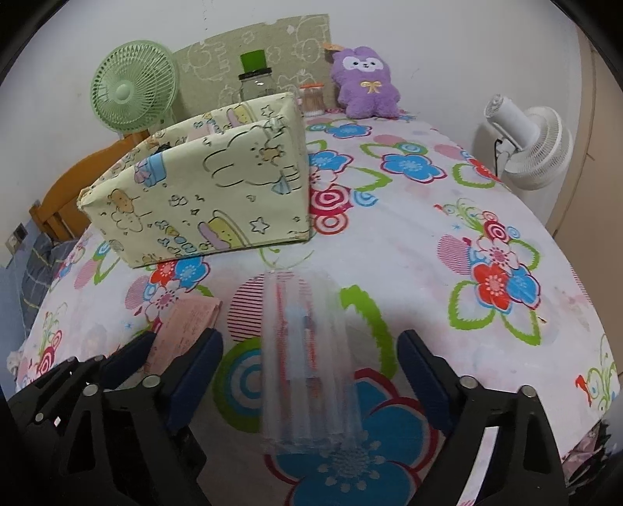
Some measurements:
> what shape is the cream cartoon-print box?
Rectangular, with straight sides
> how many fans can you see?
There are two fans.
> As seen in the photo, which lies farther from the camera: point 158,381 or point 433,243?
point 433,243
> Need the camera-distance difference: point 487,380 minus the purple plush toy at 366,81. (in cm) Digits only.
-28.5
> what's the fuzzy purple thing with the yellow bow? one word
Plushie
